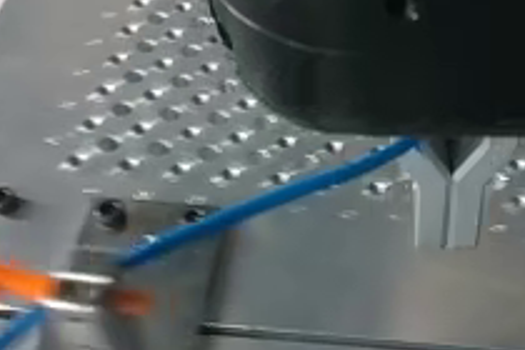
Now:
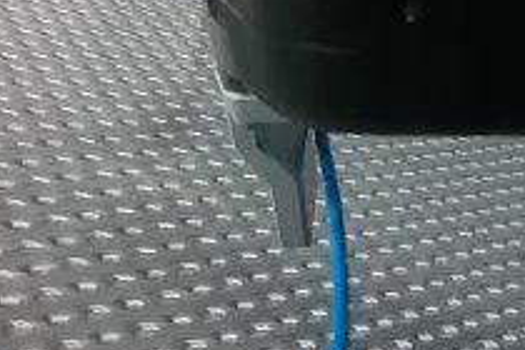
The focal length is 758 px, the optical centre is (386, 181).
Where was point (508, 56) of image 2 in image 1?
on the gripper
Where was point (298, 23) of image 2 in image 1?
on the gripper
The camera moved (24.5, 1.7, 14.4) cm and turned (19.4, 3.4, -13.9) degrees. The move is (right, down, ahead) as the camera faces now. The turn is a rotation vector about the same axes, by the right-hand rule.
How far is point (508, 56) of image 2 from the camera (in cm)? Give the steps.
Same point in image 1: it moves with the camera, so can't triangulate
Estimated depth ≈ 8.6 cm
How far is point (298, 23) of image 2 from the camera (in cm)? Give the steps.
Same point in image 1: it moves with the camera, so can't triangulate
Estimated depth ≈ 8.3 cm
